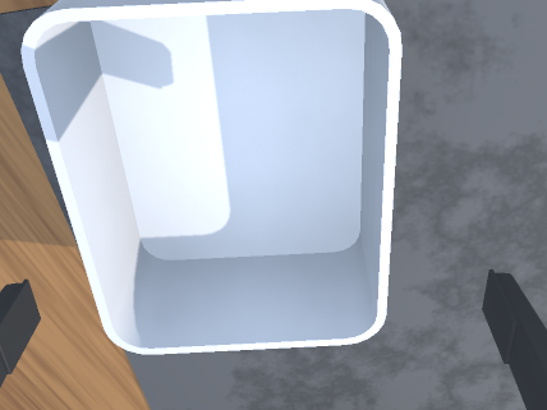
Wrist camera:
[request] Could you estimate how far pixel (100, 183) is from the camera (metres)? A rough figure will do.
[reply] 0.17 m
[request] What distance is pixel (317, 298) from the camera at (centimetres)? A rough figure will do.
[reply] 19 cm
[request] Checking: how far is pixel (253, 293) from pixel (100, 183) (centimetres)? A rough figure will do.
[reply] 6 cm
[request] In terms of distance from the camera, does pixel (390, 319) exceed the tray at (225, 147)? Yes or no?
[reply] yes
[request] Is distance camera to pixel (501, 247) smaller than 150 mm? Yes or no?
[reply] no
